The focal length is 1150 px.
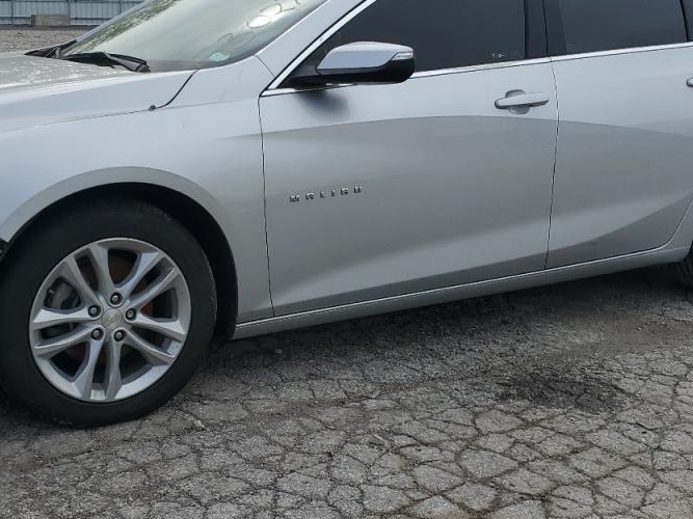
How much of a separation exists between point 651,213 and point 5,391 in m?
2.93

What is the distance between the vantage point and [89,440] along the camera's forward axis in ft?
12.1

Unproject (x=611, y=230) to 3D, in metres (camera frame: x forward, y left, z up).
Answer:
(5.03, -1.12, 0.12)

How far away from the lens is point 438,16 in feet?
14.8

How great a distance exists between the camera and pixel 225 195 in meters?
3.86

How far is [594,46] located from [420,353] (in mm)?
1496

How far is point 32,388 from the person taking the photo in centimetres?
359

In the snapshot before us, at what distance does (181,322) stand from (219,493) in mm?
697

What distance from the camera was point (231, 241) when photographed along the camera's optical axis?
3911 millimetres

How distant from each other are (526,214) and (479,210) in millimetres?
259

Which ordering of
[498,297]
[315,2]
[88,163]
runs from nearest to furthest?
[88,163], [315,2], [498,297]

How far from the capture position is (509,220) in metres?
4.65

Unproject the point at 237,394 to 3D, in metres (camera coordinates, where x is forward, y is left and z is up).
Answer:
(4.19, 0.40, -0.49)

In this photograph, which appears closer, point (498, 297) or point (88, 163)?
point (88, 163)

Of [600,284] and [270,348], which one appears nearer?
[270,348]

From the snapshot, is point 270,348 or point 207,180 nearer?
point 207,180

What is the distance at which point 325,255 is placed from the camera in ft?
13.6

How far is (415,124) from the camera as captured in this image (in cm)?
429

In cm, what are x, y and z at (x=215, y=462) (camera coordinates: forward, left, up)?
(359, 41, -64)

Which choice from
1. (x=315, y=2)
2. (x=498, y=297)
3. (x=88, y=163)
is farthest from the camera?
(x=498, y=297)

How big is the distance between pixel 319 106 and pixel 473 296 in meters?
1.10

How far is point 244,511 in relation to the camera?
3.27 metres

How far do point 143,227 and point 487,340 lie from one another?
1.82 meters
